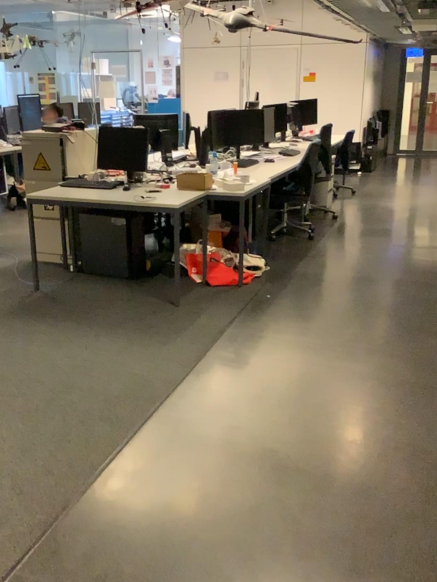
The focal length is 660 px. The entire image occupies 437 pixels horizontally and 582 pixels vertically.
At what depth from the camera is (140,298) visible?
184 inches

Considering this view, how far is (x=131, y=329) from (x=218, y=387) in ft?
3.11

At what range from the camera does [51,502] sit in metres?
2.43

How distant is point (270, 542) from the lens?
225 cm

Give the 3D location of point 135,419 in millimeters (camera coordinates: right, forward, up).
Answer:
(-390, 3057, -597)

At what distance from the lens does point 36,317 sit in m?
4.31

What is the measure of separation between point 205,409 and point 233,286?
1.89 meters

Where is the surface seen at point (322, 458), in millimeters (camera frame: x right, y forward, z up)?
(431, 2748, -696)

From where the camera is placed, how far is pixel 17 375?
11.4ft

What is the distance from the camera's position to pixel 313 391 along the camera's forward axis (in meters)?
3.36

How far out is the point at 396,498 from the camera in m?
2.49

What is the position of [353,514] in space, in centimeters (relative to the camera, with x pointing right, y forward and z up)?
(49, 240, -81)

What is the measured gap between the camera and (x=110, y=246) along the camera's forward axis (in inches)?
195

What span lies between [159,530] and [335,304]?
2658 mm

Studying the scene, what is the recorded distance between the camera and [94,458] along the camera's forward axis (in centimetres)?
272
